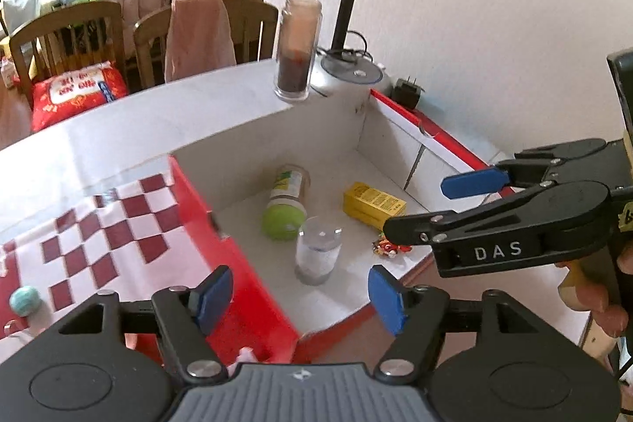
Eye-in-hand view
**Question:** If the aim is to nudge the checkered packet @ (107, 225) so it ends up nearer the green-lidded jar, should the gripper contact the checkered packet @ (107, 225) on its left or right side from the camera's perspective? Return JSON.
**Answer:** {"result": "left"}

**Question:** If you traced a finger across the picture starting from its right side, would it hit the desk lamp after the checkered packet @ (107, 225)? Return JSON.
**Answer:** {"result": "no"}

